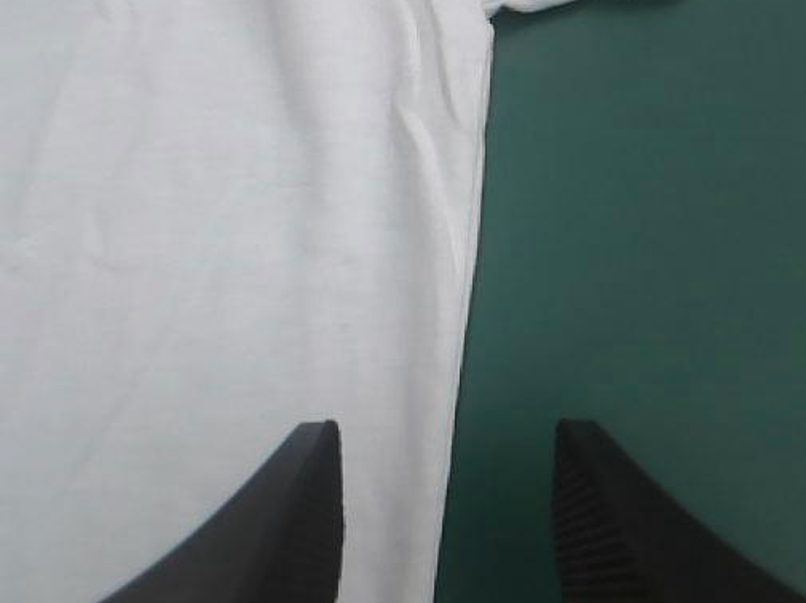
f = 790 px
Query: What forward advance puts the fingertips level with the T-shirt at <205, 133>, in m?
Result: 0.122
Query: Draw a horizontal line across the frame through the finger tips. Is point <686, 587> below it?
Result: yes
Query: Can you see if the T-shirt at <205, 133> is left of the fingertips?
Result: yes
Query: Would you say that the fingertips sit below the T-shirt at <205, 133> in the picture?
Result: yes
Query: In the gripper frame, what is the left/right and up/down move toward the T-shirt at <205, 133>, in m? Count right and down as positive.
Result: [-0.067, -0.030]
